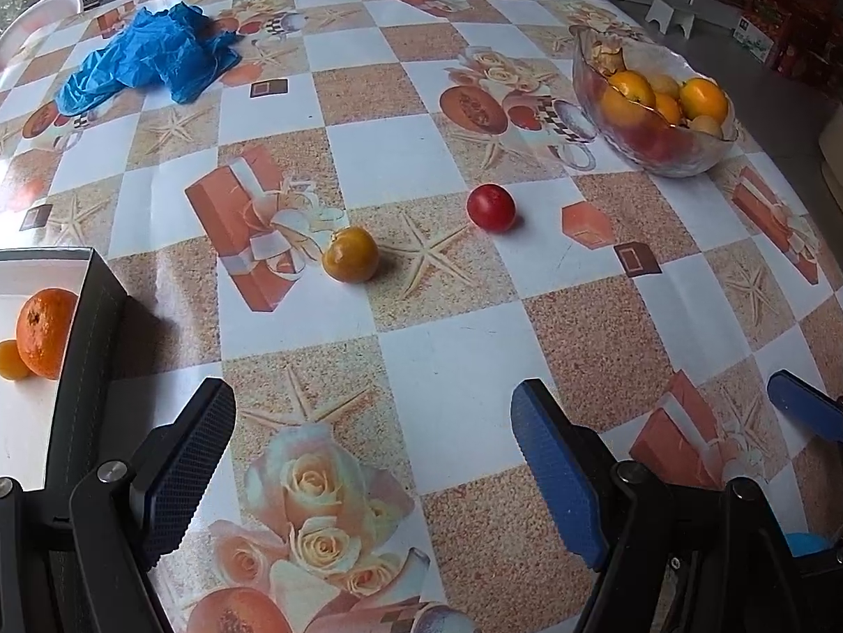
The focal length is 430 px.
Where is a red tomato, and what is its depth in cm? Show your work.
Position in the image: (490, 206)
Edges: (466, 208), (515, 208)
Size in pixels = 515 - 466 = 49 px
Physical size: about 2.3 cm
Depth = focal length * physical size / size in pixels = 430 * 2.3 / 49 = 20.2 cm
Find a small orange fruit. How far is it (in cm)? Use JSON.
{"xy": [44, 319], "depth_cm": 13.6}
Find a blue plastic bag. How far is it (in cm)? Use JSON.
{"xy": [164, 48], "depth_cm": 26.5}
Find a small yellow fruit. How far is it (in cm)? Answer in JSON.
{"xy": [13, 370], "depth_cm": 14.4}
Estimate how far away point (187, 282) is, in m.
0.185
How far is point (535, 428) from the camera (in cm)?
9.9
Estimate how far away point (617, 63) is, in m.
0.238
